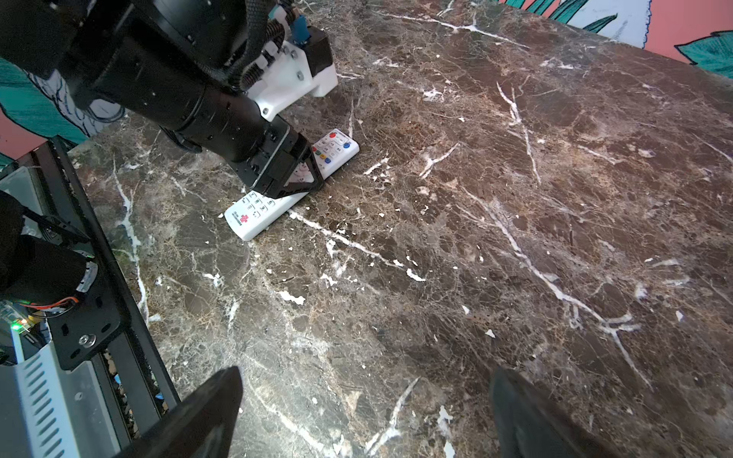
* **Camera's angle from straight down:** 28 degrees
